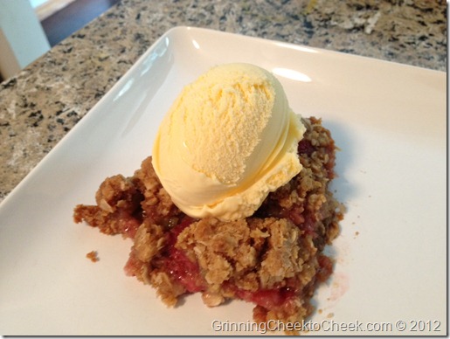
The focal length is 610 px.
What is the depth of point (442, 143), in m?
0.253
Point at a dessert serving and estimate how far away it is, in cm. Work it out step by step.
Location: (228, 197)
Edges: (215, 305), (246, 64)
Size in pixels = √((246 − 215)² + (305 − 64)²) = 243 px
Actual size ≈ 8.7 cm
Distance = focal length × actual size / size in pixels = 610 × 8.7 / 243 = 21.8 cm
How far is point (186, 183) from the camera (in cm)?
21.8
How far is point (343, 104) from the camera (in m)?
0.275
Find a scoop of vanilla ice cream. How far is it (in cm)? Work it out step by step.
Location: (227, 142)
Edges: (185, 212), (271, 74)
Size in pixels = √((271 − 185)² + (212 − 74)²) = 163 px
Actual size ≈ 5.8 cm
Distance = focal length × actual size / size in pixels = 610 × 5.8 / 163 = 21.7 cm
